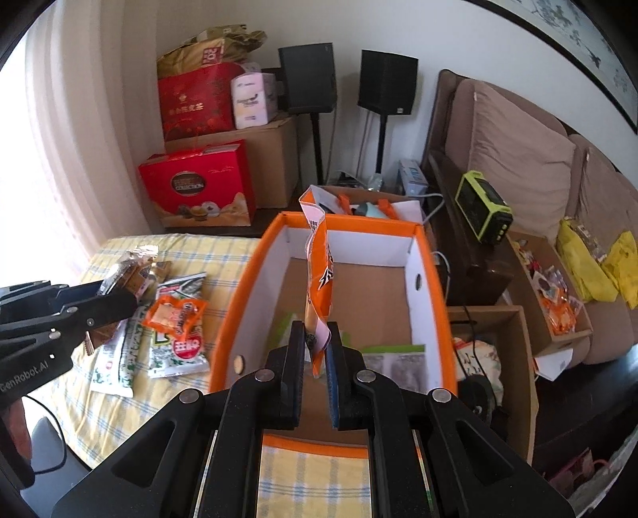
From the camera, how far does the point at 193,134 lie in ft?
1.87

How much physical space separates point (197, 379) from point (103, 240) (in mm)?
436

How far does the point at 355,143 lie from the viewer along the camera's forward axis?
0.89 m

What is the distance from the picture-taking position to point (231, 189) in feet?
1.96

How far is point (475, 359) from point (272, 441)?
40.4 centimetres

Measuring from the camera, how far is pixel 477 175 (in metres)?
0.42

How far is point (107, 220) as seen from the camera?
42.2 cm

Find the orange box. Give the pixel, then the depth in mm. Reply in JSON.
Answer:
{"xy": [239, 310], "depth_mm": 208}

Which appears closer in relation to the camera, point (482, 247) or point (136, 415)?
point (136, 415)

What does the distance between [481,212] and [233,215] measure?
2.007ft

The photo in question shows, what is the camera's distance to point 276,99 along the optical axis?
2.135ft

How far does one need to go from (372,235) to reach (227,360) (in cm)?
21.4

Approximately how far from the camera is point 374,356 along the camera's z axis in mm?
221

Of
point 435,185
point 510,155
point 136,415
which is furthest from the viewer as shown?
point 435,185

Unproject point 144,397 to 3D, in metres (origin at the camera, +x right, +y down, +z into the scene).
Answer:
(-0.187, 0.148, 0.196)

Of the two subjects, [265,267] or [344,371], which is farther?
[265,267]

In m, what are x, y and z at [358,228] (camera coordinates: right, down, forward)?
(0.055, -0.044, 0.288)

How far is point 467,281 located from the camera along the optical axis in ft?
1.27
